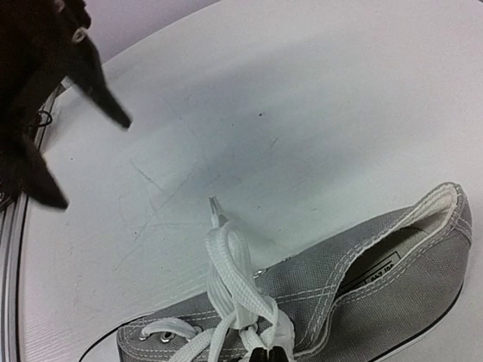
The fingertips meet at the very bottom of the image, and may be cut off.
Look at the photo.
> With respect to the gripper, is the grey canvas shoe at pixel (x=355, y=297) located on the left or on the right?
right
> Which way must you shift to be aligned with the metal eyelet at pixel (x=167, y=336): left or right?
left
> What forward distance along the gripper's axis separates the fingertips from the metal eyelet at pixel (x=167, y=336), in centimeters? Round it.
3
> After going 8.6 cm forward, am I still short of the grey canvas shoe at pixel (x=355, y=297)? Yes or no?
no
